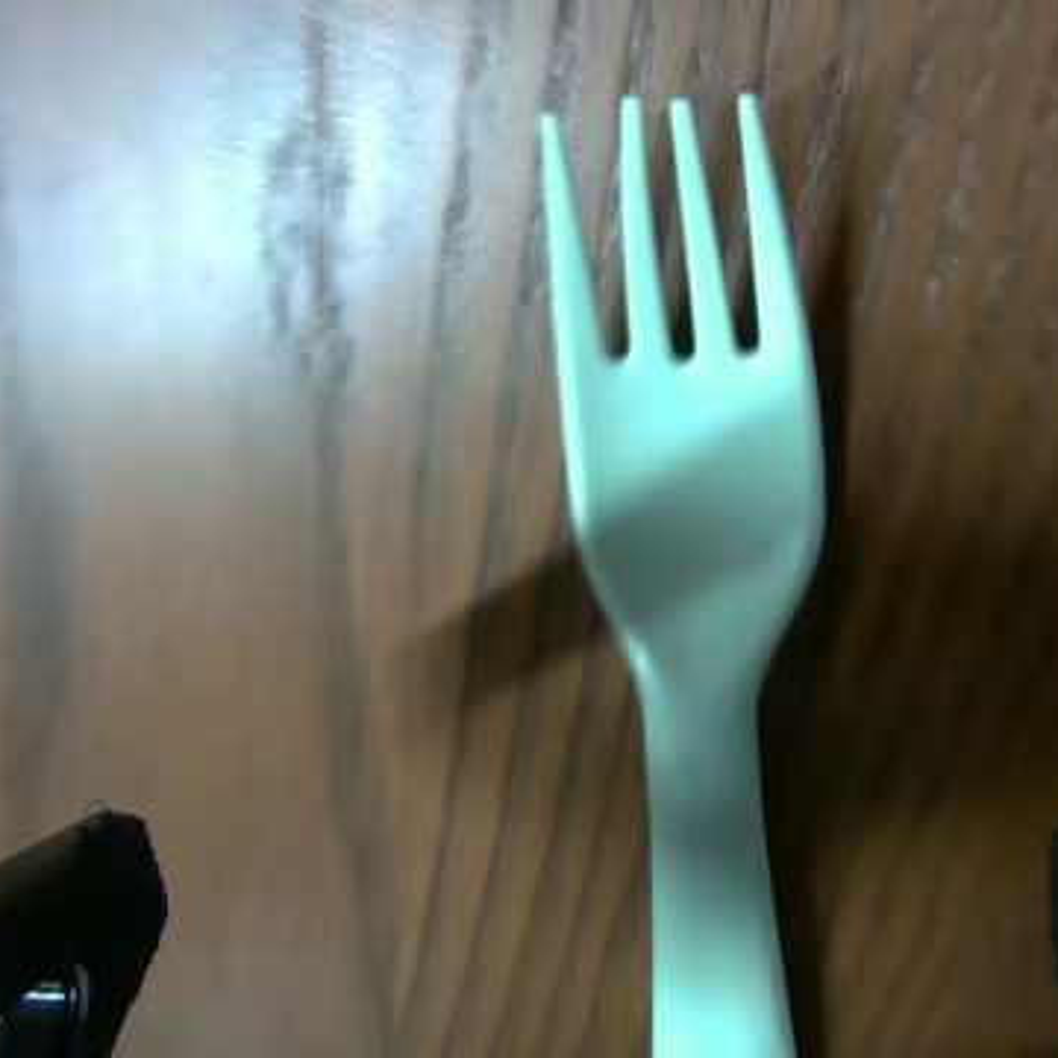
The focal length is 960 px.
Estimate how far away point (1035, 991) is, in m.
0.119
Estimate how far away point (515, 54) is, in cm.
8.6
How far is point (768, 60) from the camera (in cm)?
8.2
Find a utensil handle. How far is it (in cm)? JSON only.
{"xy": [721, 1012], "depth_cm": 12.1}
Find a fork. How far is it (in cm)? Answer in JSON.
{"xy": [689, 427], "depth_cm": 9.5}
